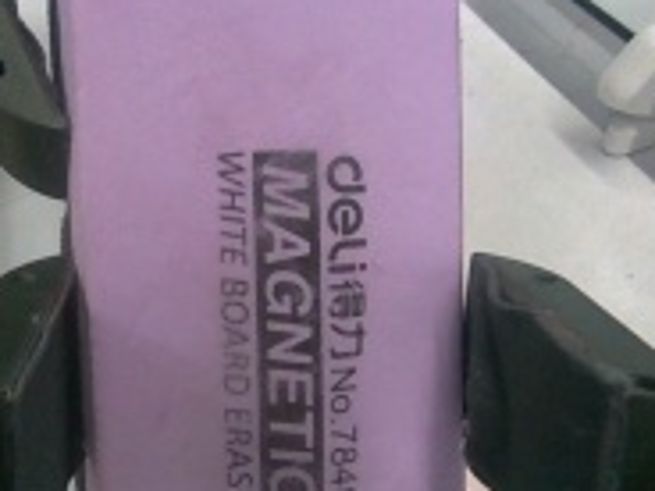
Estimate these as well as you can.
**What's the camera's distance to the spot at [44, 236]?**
249 millimeters from the camera.

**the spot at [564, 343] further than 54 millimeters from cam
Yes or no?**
yes

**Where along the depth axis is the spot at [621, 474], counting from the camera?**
The depth is 72 millimeters.

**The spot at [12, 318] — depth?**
That's 74 millimeters.

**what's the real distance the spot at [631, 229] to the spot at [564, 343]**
About 143 millimeters apart.

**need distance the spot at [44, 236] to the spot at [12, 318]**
I get 186 millimeters.

